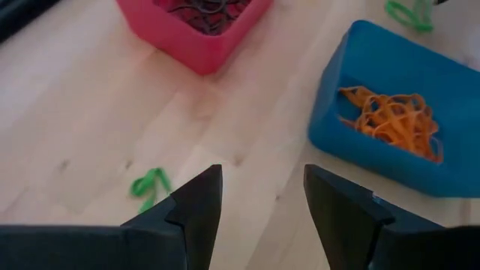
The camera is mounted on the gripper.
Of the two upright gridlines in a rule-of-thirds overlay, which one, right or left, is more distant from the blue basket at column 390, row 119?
left

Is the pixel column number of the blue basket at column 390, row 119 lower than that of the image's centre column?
no

